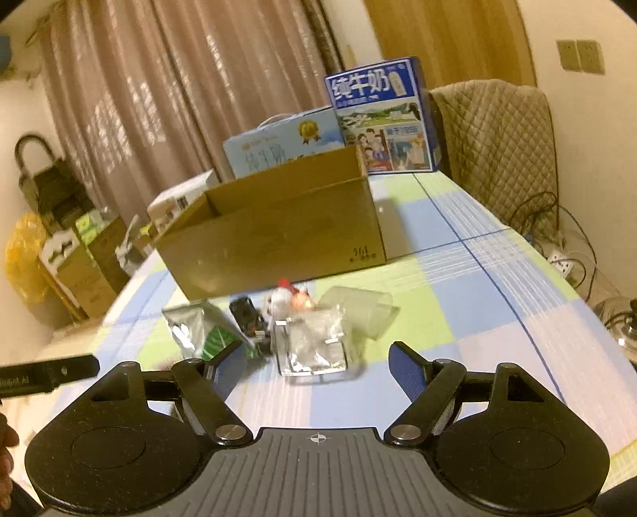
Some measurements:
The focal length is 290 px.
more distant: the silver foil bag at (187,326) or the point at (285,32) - The point at (285,32).
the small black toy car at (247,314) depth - 0.382 m.
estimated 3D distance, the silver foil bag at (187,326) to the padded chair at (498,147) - 0.853 m.
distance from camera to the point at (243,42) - 1.180 m.
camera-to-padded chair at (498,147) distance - 0.666 m.
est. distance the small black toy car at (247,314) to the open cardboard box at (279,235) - 0.113 m.
